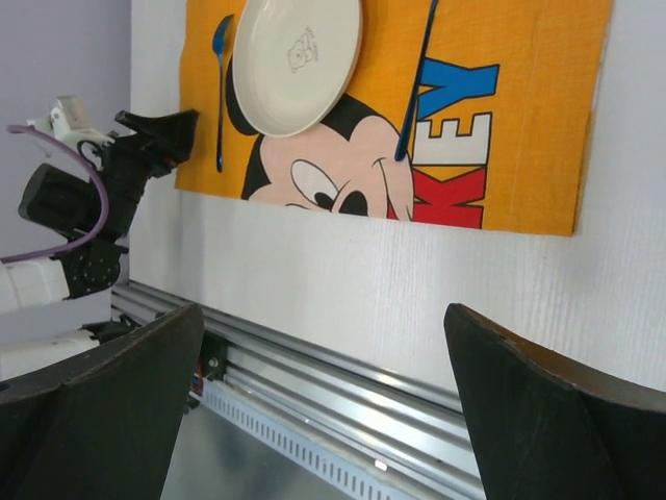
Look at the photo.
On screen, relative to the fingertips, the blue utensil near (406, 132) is higher.
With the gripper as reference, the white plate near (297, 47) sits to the left.
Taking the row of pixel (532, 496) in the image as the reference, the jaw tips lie above it.
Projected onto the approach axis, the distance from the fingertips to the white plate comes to 16 inches.
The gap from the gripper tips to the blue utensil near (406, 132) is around 11 inches.
